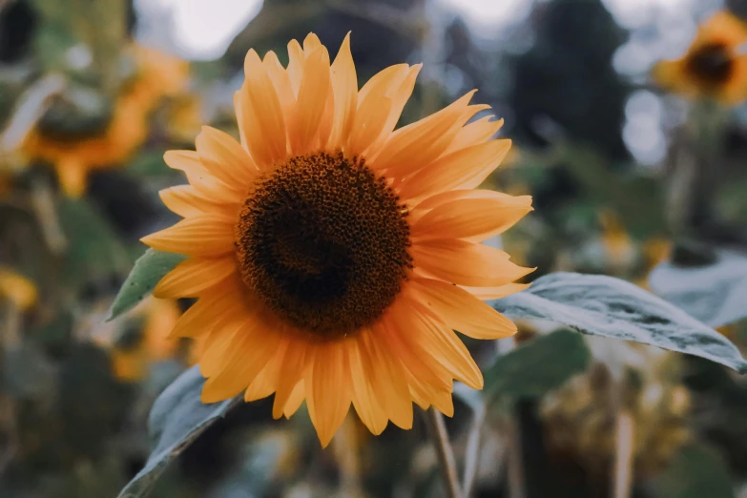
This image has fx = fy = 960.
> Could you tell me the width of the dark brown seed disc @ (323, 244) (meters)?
Around 0.074 m, I'd say.
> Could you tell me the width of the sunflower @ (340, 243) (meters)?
Around 0.160 m, I'd say.
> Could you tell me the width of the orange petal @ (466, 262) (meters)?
Around 0.017 m, I'd say.
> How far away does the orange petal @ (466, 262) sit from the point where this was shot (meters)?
The camera is 0.372 m from the orange petal @ (466, 262).
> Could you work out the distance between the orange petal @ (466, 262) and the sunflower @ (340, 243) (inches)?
2.2 in or so.
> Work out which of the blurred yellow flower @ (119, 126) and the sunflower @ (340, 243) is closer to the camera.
The nearer one is the sunflower.
